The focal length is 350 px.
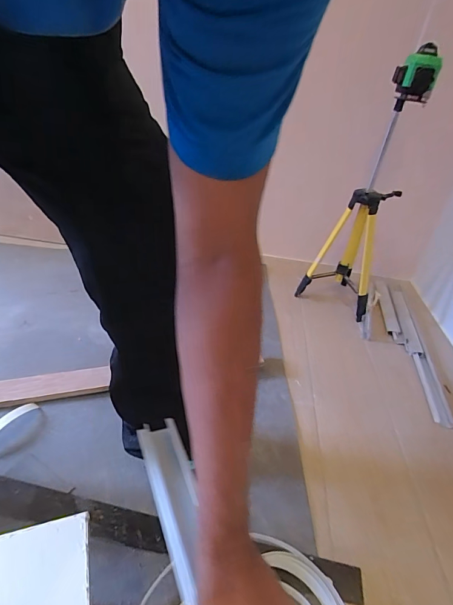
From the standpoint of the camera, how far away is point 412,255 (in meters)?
1.339

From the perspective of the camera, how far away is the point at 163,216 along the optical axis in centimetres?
50.6

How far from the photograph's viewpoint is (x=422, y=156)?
4.316ft

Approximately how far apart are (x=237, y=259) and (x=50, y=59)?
386 mm

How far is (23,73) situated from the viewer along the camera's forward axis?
17.62 inches

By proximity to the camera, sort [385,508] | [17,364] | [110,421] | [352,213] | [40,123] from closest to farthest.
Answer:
[40,123]
[385,508]
[110,421]
[17,364]
[352,213]

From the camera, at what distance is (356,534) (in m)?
0.674

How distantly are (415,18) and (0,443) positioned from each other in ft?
5.205

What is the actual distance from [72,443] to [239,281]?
64.7 centimetres

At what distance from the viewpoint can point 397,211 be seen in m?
1.383

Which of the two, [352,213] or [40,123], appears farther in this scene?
[352,213]

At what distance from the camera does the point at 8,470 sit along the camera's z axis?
69.7 cm

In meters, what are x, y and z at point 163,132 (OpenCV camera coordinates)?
(-0.088, -0.236, 0.490)

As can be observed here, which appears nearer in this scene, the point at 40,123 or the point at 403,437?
the point at 40,123

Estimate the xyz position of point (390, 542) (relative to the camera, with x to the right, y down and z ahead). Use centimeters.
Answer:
(30.8, 45.0, 66.3)

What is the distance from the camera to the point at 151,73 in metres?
0.468

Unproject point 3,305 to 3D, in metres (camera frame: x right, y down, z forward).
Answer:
(-0.688, 0.010, 1.090)

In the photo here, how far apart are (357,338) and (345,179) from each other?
53.8 cm

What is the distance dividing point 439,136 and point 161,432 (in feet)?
4.626

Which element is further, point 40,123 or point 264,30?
point 40,123

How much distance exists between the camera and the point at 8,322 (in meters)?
1.039

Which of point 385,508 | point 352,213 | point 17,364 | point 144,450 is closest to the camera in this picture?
point 144,450

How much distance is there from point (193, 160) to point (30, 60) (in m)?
0.357
